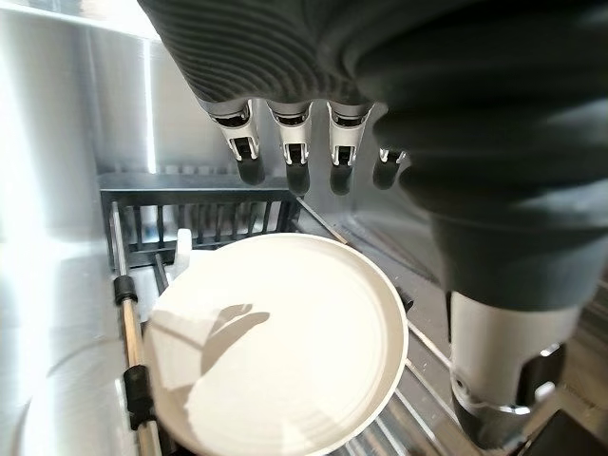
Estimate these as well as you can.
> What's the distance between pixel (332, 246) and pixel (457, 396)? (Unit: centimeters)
That's roughly 22.5 cm.
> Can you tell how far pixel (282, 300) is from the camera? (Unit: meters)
Approximately 0.297 m.
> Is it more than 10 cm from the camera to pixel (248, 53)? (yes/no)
no
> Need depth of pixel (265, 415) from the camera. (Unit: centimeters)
Approximately 22.4 cm.
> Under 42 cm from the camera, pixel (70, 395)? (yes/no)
yes
